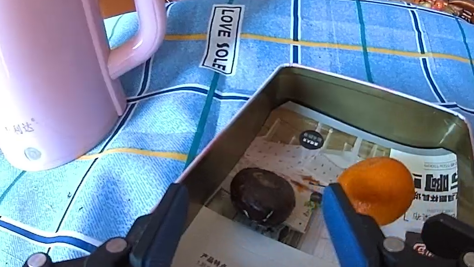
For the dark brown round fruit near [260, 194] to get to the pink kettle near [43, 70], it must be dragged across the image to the left.
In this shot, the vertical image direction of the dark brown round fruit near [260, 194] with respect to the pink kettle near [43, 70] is down.
